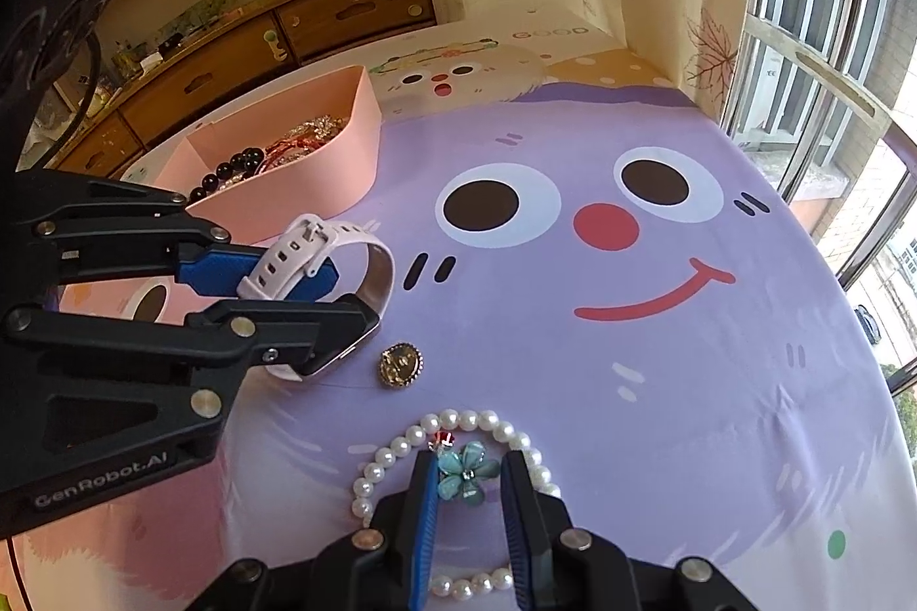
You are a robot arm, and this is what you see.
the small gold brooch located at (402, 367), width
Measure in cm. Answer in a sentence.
It's about 2 centimetres across.

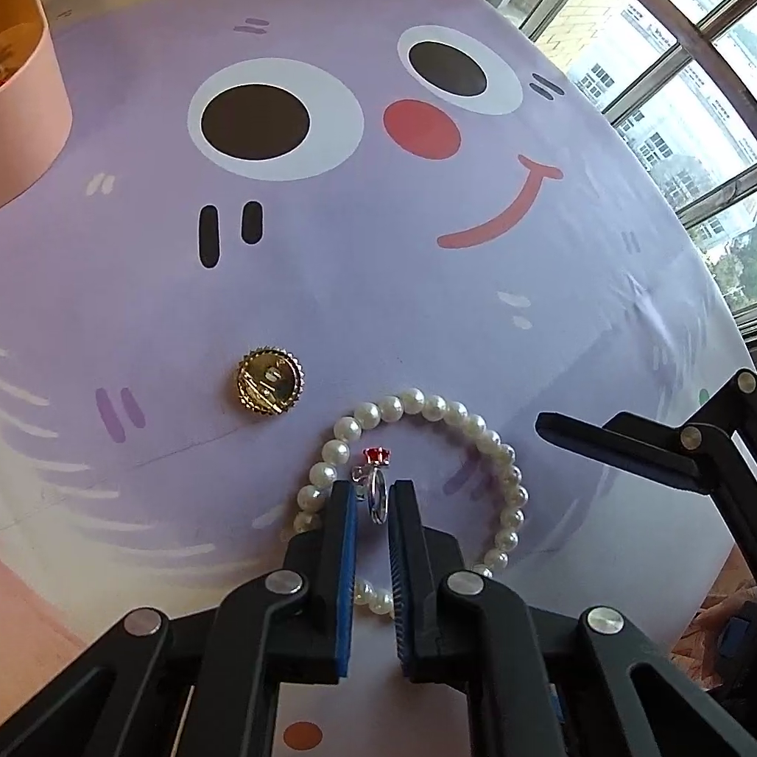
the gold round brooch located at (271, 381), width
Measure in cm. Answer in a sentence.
It's about 2 centimetres across.

